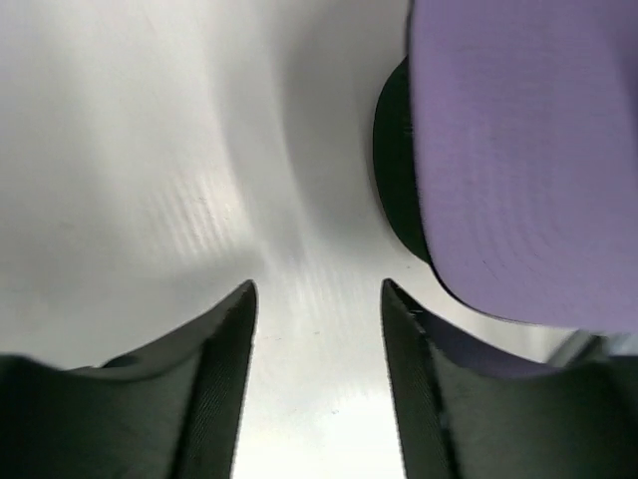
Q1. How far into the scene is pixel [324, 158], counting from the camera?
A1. ~192 millimeters.

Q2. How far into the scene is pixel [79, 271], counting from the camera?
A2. ~130 millimeters.

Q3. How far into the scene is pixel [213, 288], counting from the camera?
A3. ~160 millimeters.

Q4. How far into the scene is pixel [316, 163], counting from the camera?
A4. ~189 millimeters.

